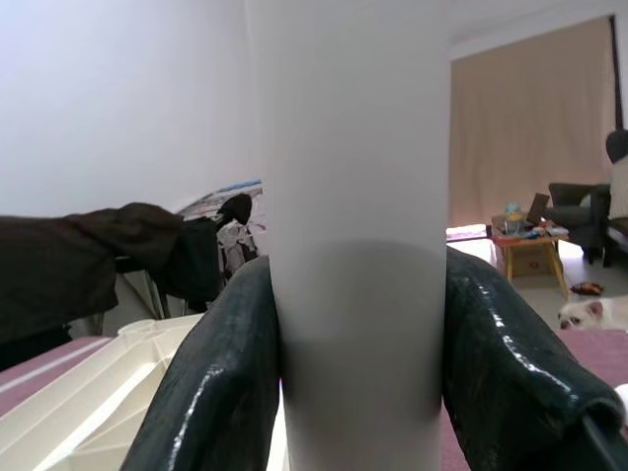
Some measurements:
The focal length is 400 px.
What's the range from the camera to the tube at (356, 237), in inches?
2.5 in
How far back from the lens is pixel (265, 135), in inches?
2.7 in
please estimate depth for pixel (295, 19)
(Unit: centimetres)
6.2 cm
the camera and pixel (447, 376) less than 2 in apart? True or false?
false
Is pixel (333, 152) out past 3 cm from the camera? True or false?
true
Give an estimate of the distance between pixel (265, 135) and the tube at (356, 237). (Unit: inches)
0.9 in
